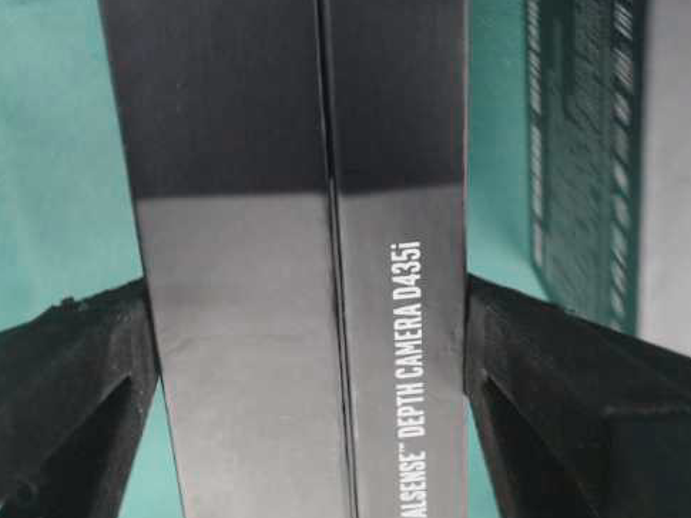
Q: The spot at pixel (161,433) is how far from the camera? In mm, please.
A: 297 mm
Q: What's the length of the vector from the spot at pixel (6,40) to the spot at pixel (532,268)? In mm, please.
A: 164 mm
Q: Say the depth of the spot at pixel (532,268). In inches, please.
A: 11.1 in
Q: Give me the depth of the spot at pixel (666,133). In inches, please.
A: 7.0 in
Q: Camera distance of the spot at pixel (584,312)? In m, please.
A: 0.231 m
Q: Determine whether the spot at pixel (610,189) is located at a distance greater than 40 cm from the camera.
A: no
